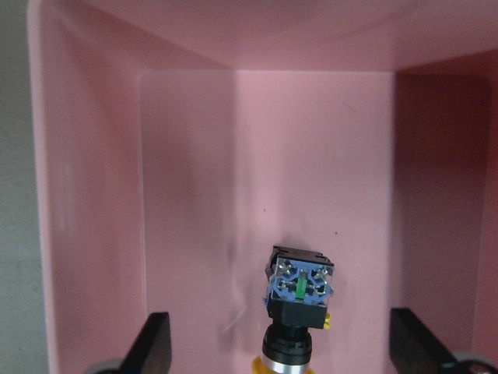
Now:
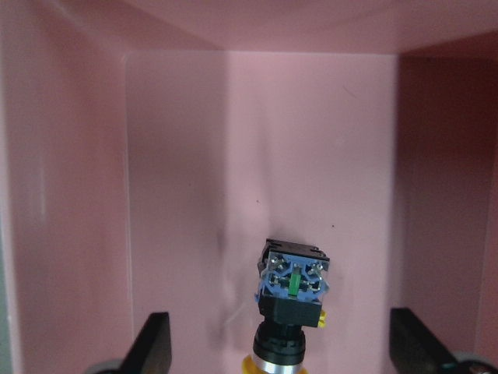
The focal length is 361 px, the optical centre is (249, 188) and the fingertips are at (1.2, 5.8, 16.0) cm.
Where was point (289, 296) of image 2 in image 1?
[296, 300]
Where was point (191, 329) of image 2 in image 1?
[202, 333]
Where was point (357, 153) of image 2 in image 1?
[358, 164]
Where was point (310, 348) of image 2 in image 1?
[316, 349]
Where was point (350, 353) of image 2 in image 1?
[354, 353]
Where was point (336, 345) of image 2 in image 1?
[340, 346]
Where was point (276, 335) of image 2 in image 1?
[284, 336]
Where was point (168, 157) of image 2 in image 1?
[180, 169]
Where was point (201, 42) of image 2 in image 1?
[210, 62]
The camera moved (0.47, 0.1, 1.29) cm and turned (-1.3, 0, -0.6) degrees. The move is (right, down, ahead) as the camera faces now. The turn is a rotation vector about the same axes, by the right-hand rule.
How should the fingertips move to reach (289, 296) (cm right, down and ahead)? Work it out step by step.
Same point in image 1: (296, 300)
Lens distortion: small
Without the rotation = (296, 300) rotated by (1.3, 0, 0.6) degrees = (295, 292)
Disparity in x = 295 − 289 = 6 px, too small to triangulate
Depth by eye ≈ 19.0 cm
Right of the camera = (x − centre x) × depth / focal length = (289 − 249) × 19.0 / 361 = 2.1 cm
Down from the camera = (y − centre y) × depth / focal length = (296 − 188) × 19.0 / 361 = 5.7 cm
Offset = (right, down, depth) − fingertips = (2.1, 5.7, 19.0) − (1.2, 5.8, 16.0) = (0.9, -0.1, 3.0) cm
Is that point where the fingertips would close? no
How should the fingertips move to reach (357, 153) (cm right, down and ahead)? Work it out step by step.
Same point in image 1: (358, 164)
Lens distortion: small
Without the rotation = (358, 164) rotated by (1.3, 0, 0.6) degrees = (358, 157)
Disparity in y = 157 − 153 = 4 px, too small to triangulate
Depth by eye ≈ 21.1 cm
Right of the camera = (x − centre x) × depth / focal length = (357 − 249) × 21.1 / 361 = 6.3 cm
Down from the camera = (y − centre y) × depth / focal length = (153 − 188) × 21.1 / 361 = -2.0 cm
Offset = (right, down, depth) − fingertips = (6.3, -2.0, 21.1) − (1.2, 5.8, 16.0) = (5.1, -7.8, 5.1) cm
Is that point where the fingertips would close? no
